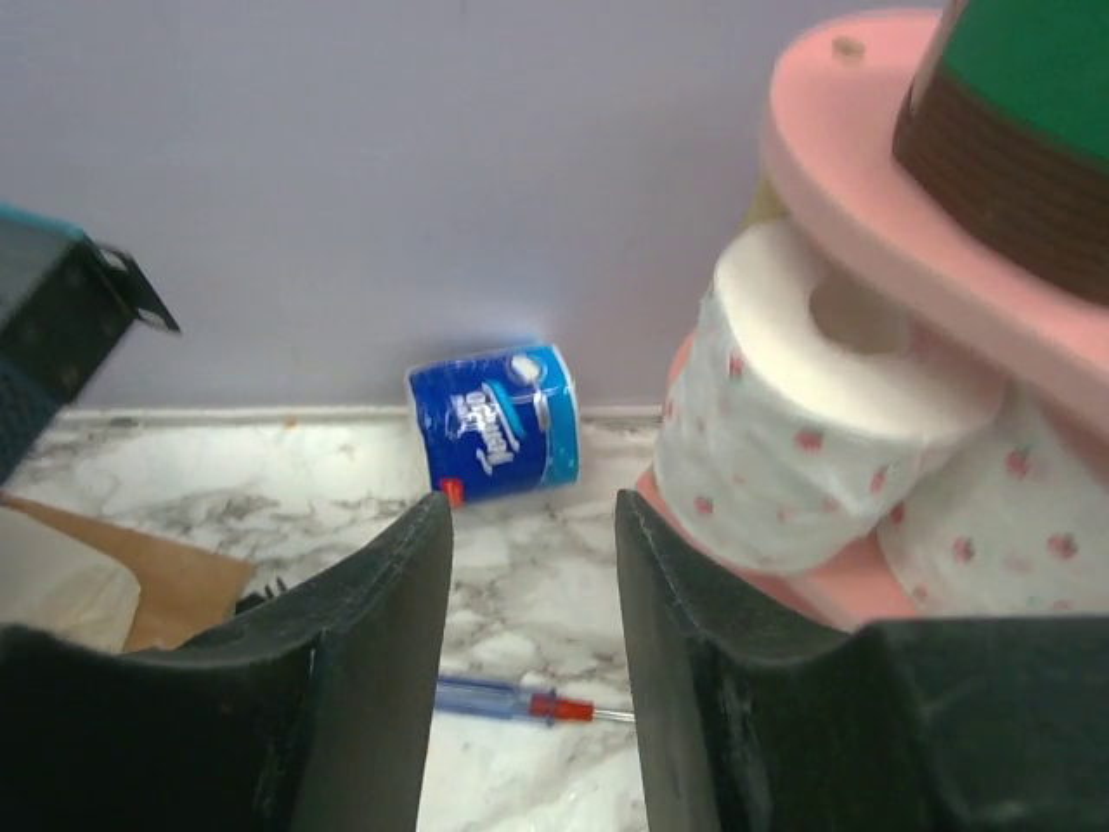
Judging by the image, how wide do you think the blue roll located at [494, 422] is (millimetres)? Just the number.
107

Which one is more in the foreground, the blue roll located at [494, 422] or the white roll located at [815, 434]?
white roll

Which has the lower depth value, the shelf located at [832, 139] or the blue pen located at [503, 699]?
shelf

